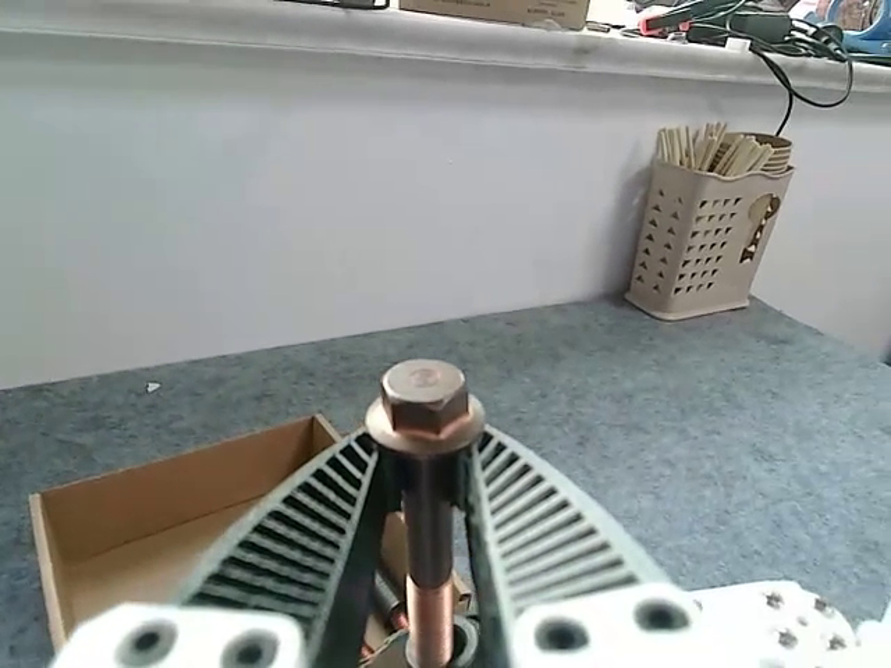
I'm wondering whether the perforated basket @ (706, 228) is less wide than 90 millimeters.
no
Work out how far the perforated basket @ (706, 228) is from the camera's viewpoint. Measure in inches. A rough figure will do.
approximately 25 inches
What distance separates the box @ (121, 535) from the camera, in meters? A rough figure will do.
approximately 0.33 meters
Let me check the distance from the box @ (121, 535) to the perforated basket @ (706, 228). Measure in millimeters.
approximately 560 millimeters
